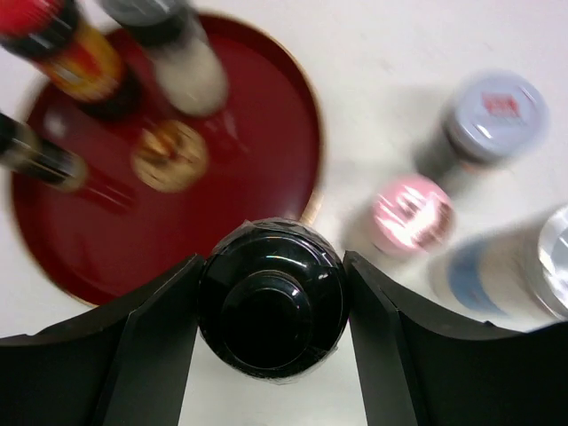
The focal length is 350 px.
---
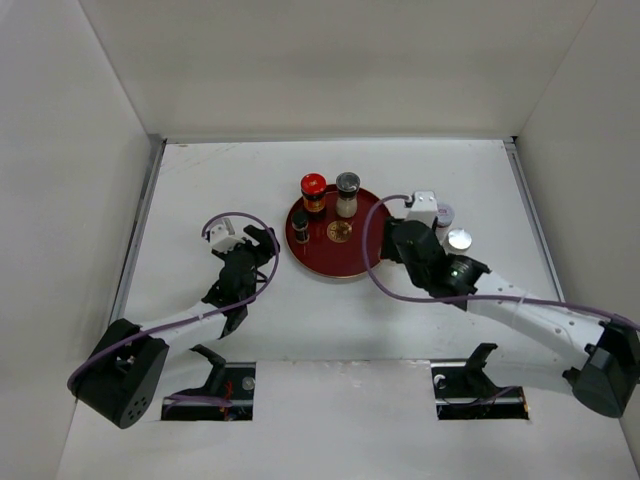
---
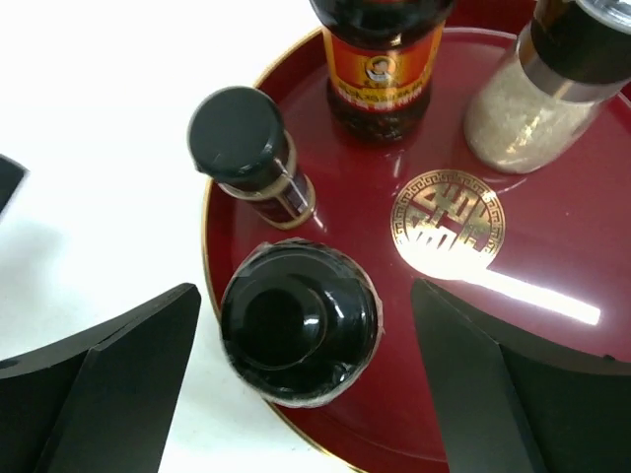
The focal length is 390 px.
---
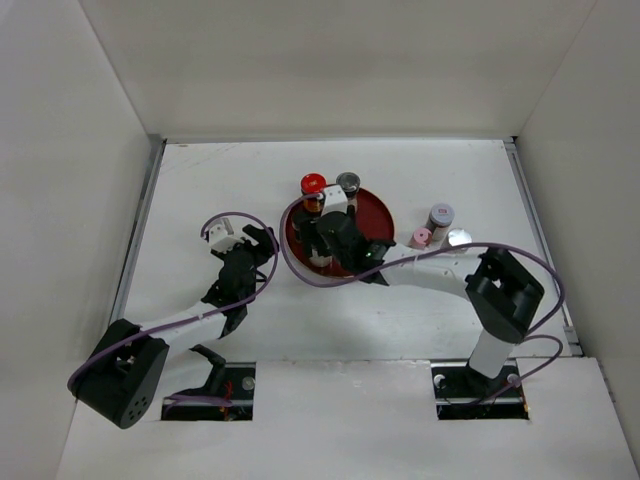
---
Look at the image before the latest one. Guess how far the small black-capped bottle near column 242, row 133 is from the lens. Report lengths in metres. 0.153
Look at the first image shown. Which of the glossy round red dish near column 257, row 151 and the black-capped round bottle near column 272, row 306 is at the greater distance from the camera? glossy round red dish
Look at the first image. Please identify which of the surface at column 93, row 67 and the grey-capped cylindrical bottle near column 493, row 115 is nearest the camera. grey-capped cylindrical bottle near column 493, row 115
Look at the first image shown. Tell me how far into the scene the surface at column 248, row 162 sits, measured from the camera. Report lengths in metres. 0.332
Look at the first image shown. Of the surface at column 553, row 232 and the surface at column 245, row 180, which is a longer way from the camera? surface at column 245, row 180
